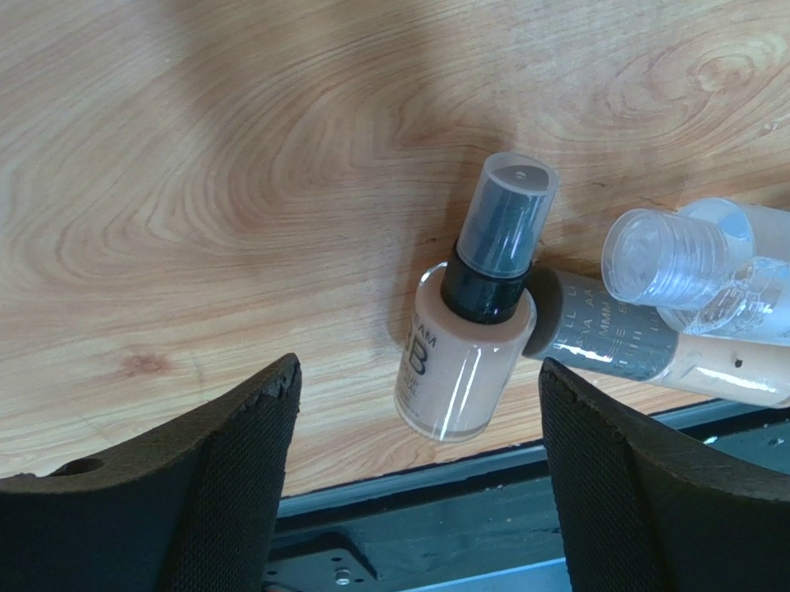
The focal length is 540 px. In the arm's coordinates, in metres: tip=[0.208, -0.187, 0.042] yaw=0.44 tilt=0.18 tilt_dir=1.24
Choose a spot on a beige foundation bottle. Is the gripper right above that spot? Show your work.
Beige foundation bottle: at (462, 370)
Spot straight below the gripper: (414, 345)
Offset right in the image ~ 0.013 m
Offset up in the image ~ -0.003 m
Image right, in the arm's axes = (cos(yaw), sin(yaw)) = (cos(0.44), sin(0.44)) = (0.905, 0.426)
Image up, in the arm's axes = (-sin(yaw), cos(yaw)) = (-0.426, 0.905)
Move = offset right * image right + offset up * image up = 0.013 * (0.905, 0.426) + (-0.003) * (-0.426, 0.905) = (0.013, 0.003) m
New position = tip + move = (0.208, -0.187) + (0.013, 0.003) = (0.221, -0.184) m
Length of the move = sqrt(0.013**2 + 0.003**2) = 0.013 m
Lined up (within 0.02 m)? 0.013 < 0.02, so yes
